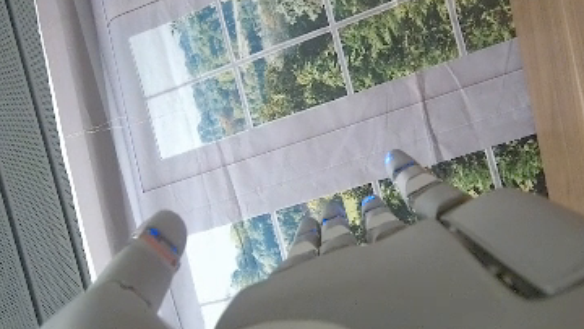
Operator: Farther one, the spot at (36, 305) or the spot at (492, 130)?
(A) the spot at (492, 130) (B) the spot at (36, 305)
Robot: (B) the spot at (36, 305)
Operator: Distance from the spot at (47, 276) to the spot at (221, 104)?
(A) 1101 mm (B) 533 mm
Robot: (A) 1101 mm
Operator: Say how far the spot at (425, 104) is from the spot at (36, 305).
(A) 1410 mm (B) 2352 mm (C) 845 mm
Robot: (A) 1410 mm
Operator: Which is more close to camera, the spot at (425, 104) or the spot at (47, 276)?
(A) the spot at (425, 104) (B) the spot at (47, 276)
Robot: (A) the spot at (425, 104)
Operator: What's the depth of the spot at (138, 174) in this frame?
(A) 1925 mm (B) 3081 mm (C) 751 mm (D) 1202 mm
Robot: (C) 751 mm
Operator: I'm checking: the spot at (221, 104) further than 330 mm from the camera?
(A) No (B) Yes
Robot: (B) Yes
